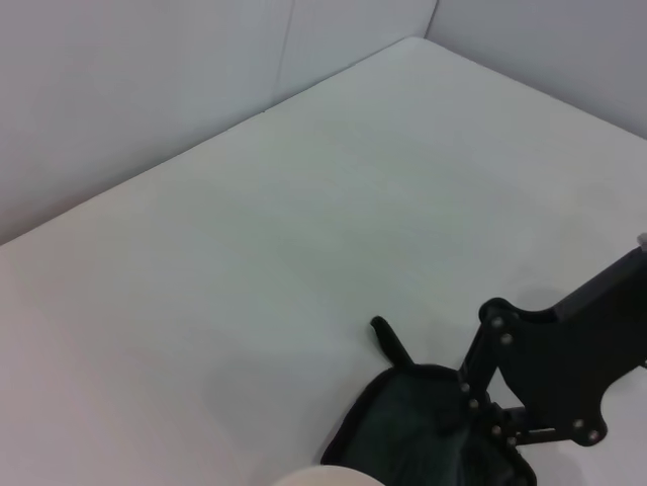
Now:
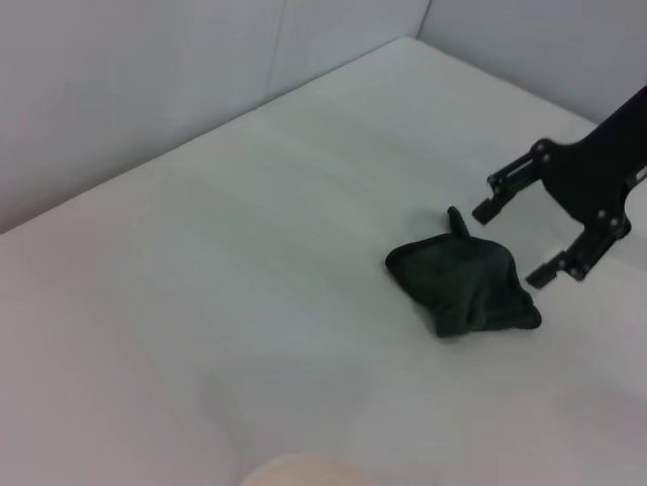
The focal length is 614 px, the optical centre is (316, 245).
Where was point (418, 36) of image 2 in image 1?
[426, 36]
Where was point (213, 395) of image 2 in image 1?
[224, 406]
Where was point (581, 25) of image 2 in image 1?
[593, 22]
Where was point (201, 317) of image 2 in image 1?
[211, 325]
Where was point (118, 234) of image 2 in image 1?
[125, 241]
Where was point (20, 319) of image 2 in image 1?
[26, 330]
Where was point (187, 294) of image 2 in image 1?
[196, 301]
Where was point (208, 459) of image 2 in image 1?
[220, 473]
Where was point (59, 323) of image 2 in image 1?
[65, 333]
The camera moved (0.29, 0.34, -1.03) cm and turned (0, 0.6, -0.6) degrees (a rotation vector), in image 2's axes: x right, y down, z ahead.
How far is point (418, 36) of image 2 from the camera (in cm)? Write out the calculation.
Same point in image 1: (426, 36)
Lens distortion: small
With the camera's turn undone = (426, 36) rotated by (0, -0.6, 0.6) degrees = (422, 38)
Disparity in x = 422 - 418 = 4 px, too small to triangulate
Estimated depth ≈ 95.1 cm
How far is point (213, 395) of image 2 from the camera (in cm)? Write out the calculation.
Same point in image 1: (224, 406)
Lens distortion: small
With the camera's turn undone = (224, 406) rotated by (0, -0.6, 0.6) degrees = (216, 405)
Disparity in y = 405 - 395 = 10 px
Pixels from centre = 405 - 245 = 160 px
Depth = (focal length · move down - pixels from centre · move ahead) / disparity = (614 · 0.34 - 160 · (-1.03)) / 10 = (208.76 - (-164.8)) / 10 = 373.56 / 10 = 37.4 cm
